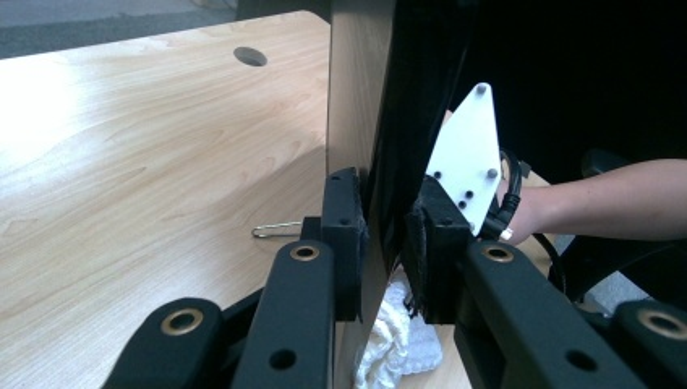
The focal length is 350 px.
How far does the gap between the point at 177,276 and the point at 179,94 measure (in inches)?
9.22

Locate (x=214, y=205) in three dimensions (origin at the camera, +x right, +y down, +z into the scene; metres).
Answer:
(-0.122, 0.010, 0.334)

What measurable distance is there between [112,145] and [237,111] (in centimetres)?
14.4

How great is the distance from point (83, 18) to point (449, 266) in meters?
1.88

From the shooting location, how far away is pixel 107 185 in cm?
30.6

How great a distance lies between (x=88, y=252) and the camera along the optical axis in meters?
0.27

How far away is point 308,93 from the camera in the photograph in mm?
516

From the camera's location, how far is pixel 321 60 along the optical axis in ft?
1.94

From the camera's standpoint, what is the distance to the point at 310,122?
0.47 meters

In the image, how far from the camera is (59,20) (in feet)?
4.48

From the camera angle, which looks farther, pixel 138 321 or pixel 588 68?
pixel 588 68

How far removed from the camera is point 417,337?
0.30m

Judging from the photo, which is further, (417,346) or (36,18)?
(36,18)

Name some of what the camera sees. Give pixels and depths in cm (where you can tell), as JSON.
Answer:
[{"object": "board", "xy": [362, 104]}, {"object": "small clip", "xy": [276, 229], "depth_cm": 34.3}]

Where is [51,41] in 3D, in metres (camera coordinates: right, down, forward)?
(-1.072, -0.561, 1.280)

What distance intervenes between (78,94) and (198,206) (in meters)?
0.18

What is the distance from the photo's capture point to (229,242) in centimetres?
31.6

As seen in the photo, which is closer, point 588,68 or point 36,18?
point 588,68
